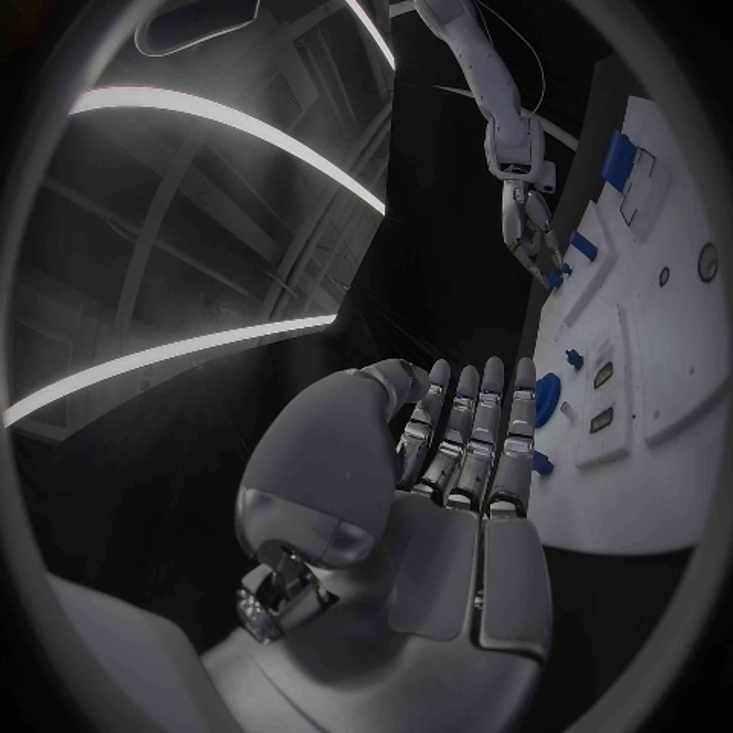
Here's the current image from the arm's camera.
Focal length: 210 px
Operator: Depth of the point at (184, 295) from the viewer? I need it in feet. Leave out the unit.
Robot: 5.1
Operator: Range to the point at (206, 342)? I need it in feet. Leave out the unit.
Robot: 4.1
